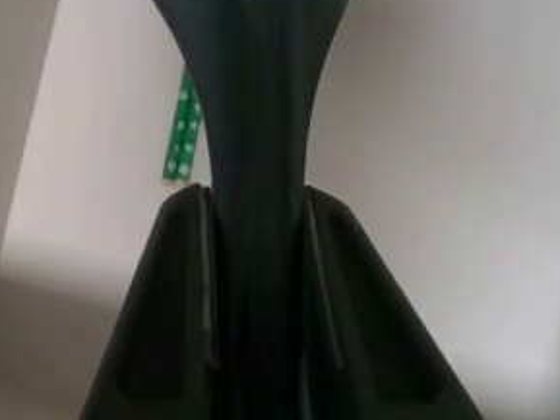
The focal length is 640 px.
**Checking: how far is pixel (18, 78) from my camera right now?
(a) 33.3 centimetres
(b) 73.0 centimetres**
a

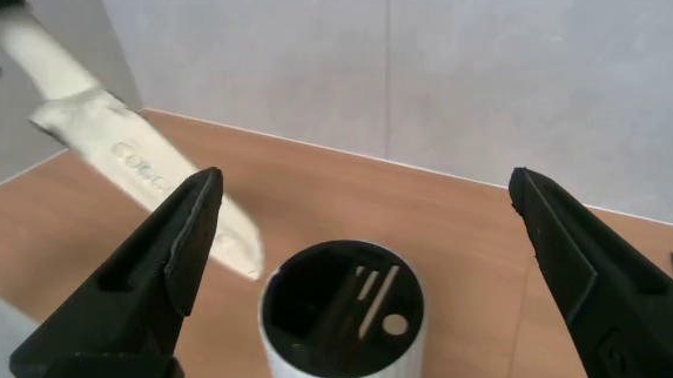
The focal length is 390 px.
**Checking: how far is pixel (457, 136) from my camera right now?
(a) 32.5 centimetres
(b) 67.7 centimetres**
b

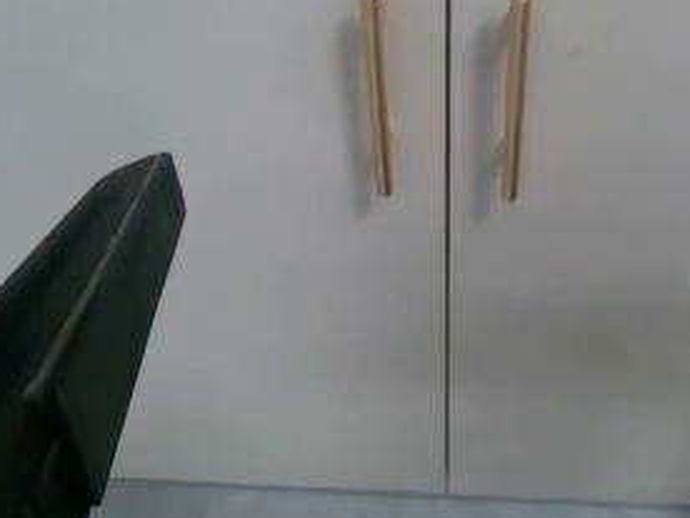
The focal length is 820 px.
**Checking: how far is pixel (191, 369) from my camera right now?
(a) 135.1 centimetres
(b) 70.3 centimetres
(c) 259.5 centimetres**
b

